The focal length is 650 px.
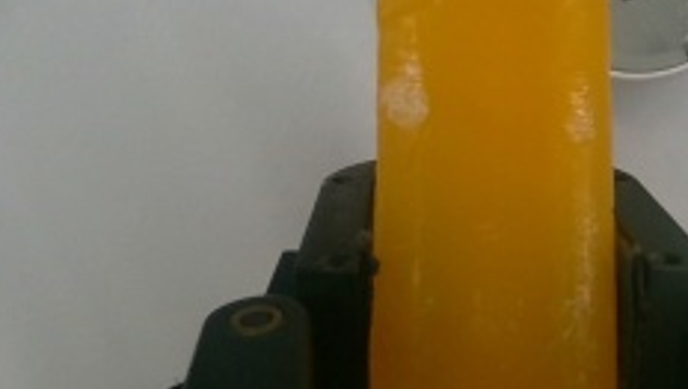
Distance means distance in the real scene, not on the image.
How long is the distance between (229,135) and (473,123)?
0.167 m

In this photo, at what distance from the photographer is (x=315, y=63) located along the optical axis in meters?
0.236

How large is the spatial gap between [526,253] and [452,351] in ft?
0.048

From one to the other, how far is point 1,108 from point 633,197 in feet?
0.755

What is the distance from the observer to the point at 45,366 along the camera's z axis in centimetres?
22.6

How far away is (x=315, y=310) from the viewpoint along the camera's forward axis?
3.04 inches

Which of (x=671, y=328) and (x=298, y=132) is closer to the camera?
(x=671, y=328)

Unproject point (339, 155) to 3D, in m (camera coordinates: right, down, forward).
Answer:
(-0.001, -0.014, 0.228)

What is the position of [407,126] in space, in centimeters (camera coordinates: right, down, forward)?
(0.8, -0.9, 8.0)

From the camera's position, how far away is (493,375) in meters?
0.076

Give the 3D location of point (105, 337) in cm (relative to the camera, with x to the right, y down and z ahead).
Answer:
(-7.8, 4.7, 22.6)

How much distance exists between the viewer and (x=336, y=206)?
0.092 meters

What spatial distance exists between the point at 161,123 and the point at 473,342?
0.610 ft

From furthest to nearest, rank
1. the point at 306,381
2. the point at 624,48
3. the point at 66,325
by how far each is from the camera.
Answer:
1. the point at 66,325
2. the point at 624,48
3. the point at 306,381

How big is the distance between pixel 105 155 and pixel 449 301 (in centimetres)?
19.0

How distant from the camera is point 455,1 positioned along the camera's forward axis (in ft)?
0.261

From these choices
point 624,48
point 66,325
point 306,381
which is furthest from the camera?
point 66,325

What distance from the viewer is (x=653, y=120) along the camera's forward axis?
216 millimetres

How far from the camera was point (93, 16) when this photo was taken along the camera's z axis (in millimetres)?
250

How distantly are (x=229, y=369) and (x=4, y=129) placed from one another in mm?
214

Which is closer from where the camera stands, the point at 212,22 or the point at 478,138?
the point at 478,138

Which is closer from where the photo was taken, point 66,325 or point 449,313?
point 449,313

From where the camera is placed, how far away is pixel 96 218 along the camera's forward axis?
9.23 inches
